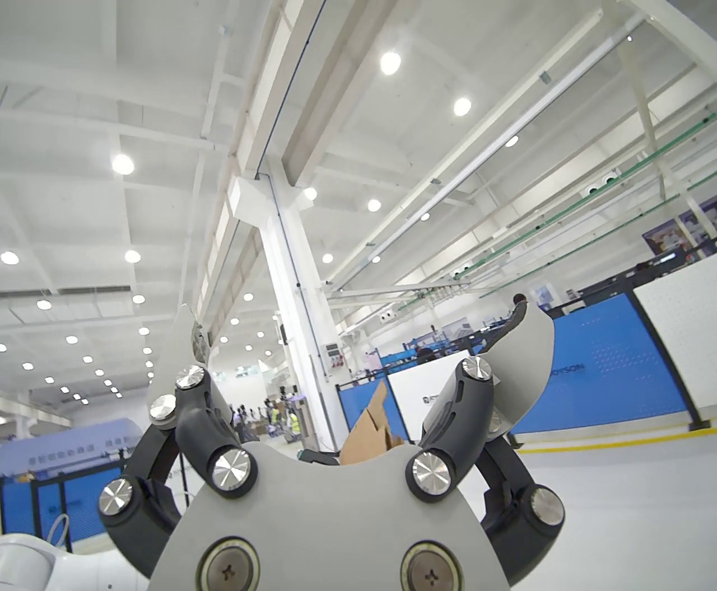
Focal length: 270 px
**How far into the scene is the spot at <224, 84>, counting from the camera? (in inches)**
151.3 inches

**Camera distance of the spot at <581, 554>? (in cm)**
108.1 centimetres

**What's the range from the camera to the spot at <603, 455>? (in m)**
1.775 metres

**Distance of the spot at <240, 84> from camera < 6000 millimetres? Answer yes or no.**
yes

